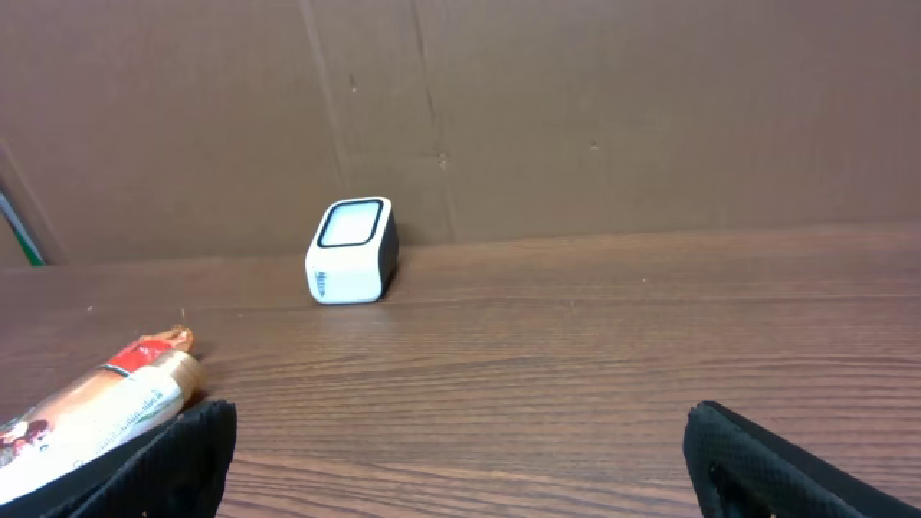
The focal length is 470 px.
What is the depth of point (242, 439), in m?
0.367
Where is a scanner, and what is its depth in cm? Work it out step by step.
Location: (351, 251)
Endpoints: (308, 251), (397, 251)
Span in pixels = 397 - 308 = 89 px
Actual span ≈ 10.6 cm
Distance from the camera = focal length × actual span / span in pixels = 470 × 10.6 / 89 = 56.0 cm
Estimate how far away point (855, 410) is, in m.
0.304
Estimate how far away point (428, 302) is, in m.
0.519
